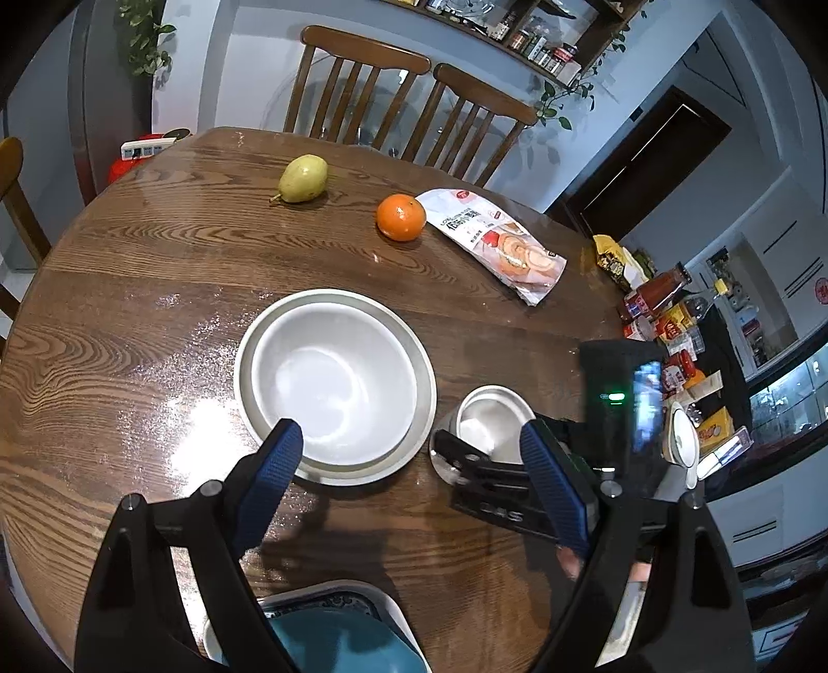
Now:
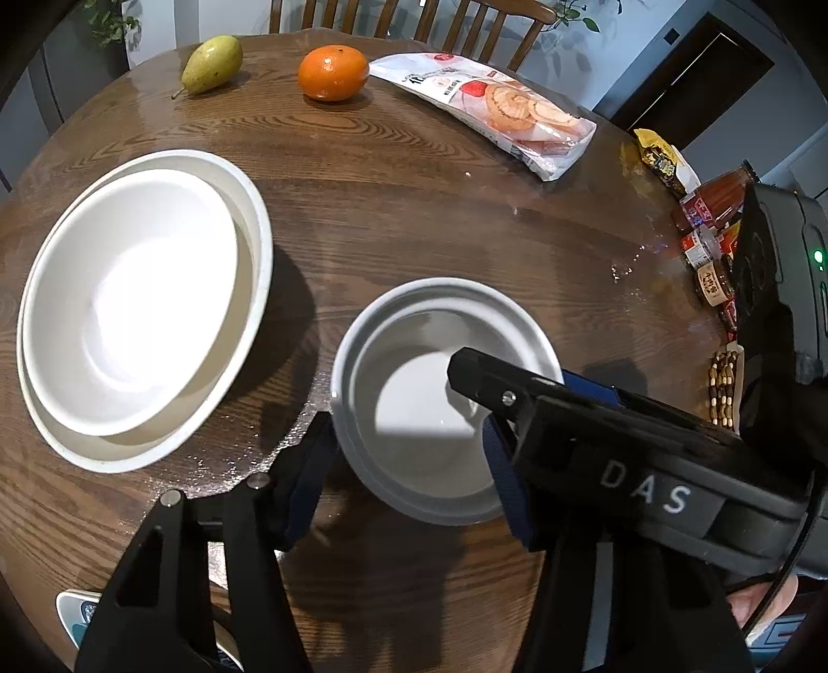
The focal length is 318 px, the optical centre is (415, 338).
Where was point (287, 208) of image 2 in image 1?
hidden
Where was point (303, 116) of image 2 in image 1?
[382, 252]
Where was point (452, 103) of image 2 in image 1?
[476, 250]
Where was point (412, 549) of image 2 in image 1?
[476, 523]
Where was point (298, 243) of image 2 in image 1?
hidden
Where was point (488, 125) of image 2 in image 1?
[498, 269]
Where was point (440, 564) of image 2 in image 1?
[490, 532]
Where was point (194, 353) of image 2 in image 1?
[403, 420]
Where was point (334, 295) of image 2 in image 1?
hidden
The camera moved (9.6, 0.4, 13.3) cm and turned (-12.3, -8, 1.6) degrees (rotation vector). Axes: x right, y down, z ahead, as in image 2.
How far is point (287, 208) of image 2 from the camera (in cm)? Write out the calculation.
Same point in image 1: hidden, so can't triangulate
Depth ~ 16.9 cm
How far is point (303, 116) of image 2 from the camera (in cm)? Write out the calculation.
Same point in image 1: (382, 252)
Lens distortion: too large to triangulate
Depth ~ 19.8 cm
